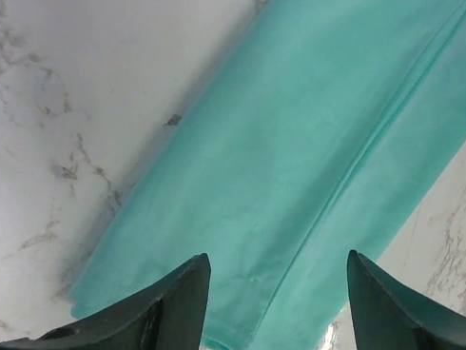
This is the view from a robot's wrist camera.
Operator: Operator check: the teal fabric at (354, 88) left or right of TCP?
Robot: Right.
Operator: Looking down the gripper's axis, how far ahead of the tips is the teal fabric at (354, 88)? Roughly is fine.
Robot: About 15 cm.
